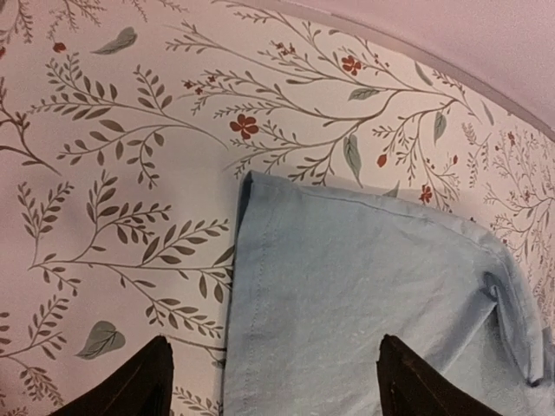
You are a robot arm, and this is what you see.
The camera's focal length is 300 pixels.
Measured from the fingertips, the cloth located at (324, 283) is 8.4 cm away.
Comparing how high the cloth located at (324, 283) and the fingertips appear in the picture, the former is higher.
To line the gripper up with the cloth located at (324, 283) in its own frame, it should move 2.9 cm to the right and 3.0 cm down.
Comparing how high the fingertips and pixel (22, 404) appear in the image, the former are higher.
